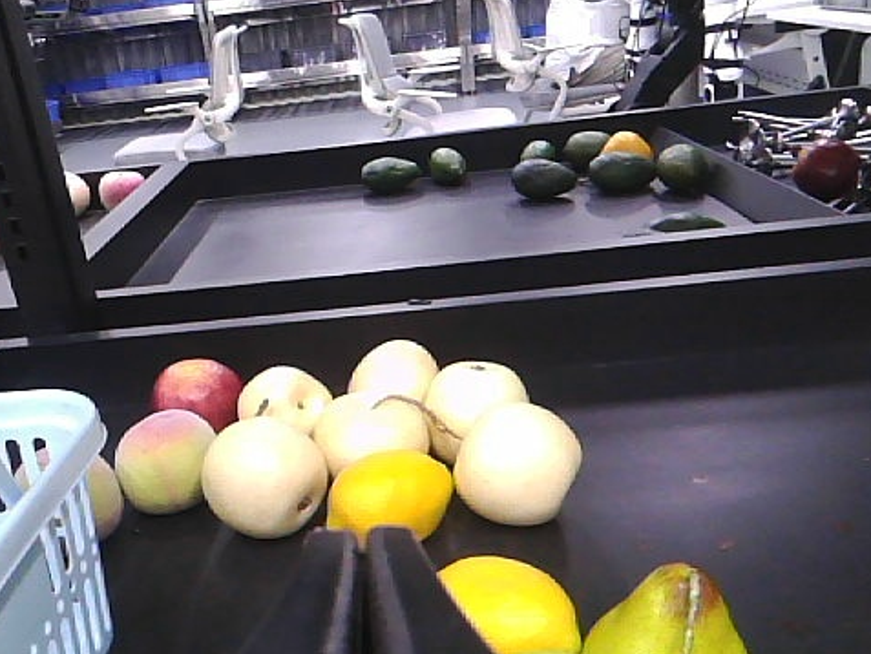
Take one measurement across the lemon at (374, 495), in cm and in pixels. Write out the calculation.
True size: about 7.8 cm
Endpoints: (329, 495), (450, 495)
Size in pixels = 450 - 329 = 121 px
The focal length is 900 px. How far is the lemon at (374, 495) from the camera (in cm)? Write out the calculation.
Distance from the camera = focal length * true size / size in pixels = 900 * 7.8 / 121 = 58.0 cm
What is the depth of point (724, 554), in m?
0.55
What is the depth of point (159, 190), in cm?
136.8
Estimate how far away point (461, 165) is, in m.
1.47
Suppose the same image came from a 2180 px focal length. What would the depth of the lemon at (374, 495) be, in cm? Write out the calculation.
Distance from the camera = focal length * true size / size in pixels = 2180 * 7.8 / 121 = 140.5 cm
